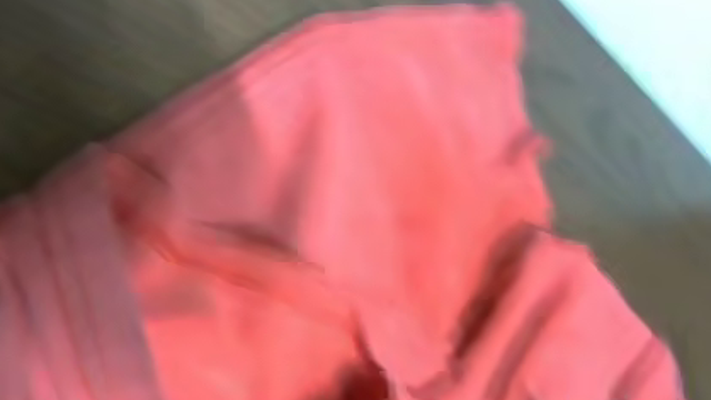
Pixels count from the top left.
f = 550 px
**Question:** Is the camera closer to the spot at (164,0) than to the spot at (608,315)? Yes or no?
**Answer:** Yes.

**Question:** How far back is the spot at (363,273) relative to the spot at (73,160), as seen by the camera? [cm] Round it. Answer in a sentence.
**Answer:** Measured from the camera, the spot at (363,273) sits behind the spot at (73,160) by 9 cm.

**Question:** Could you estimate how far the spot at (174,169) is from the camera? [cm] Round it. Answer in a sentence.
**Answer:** The camera is separated from the spot at (174,169) by 20 cm.

